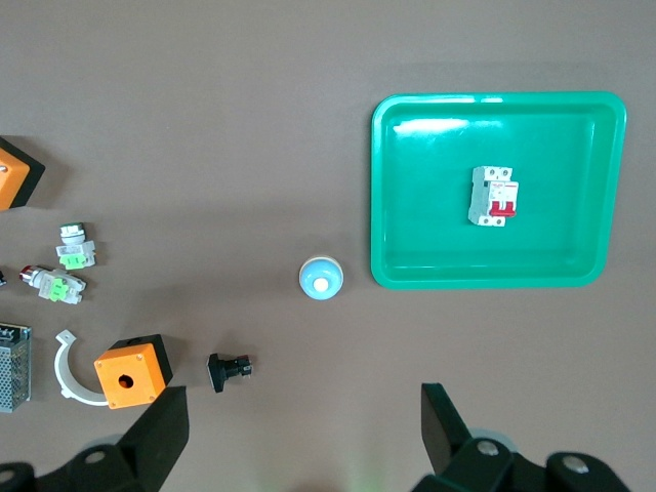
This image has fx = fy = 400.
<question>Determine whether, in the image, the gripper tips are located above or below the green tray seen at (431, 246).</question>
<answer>In the image, the gripper tips are below the green tray seen at (431, 246).</answer>
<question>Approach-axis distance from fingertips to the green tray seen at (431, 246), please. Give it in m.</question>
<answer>Close to 0.418 meters.</answer>
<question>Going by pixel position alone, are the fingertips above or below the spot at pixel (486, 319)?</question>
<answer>In the photo, the fingertips are below the spot at pixel (486, 319).</answer>
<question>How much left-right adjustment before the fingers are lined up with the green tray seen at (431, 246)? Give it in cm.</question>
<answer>16.1 centimeters to the right, more or less.</answer>
